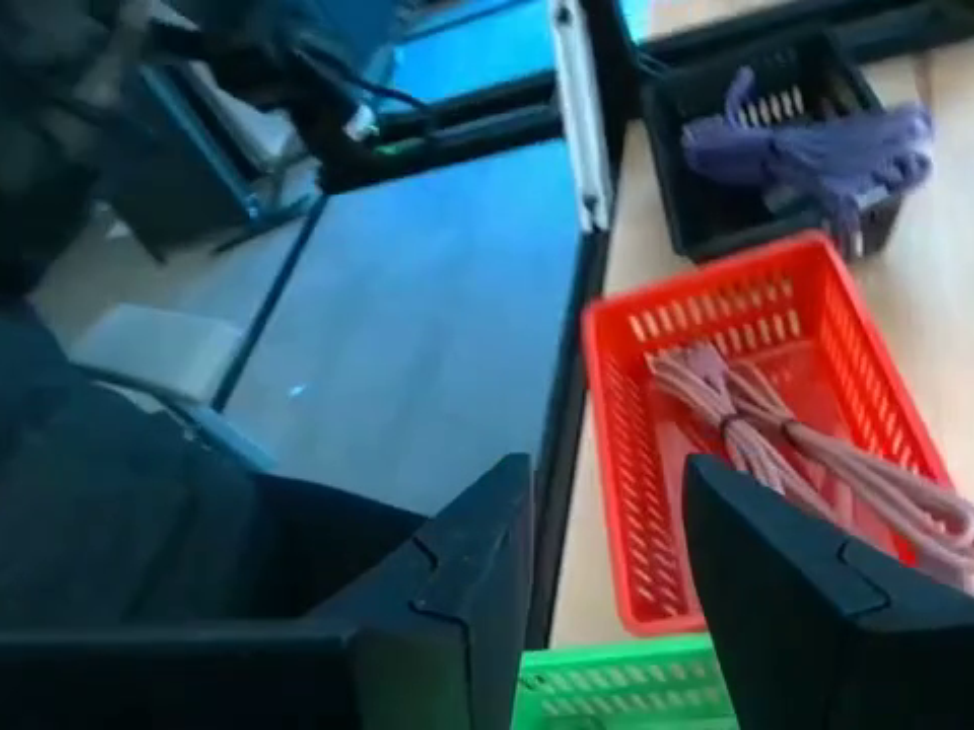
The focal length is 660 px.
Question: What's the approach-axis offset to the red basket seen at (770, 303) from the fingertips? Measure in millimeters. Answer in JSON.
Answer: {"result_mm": 203}

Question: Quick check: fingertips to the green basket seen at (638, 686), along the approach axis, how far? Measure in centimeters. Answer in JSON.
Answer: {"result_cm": 8.2}

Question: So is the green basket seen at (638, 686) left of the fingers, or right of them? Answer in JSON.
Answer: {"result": "right"}

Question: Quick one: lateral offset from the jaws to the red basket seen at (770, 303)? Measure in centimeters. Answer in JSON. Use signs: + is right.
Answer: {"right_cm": 9.0}

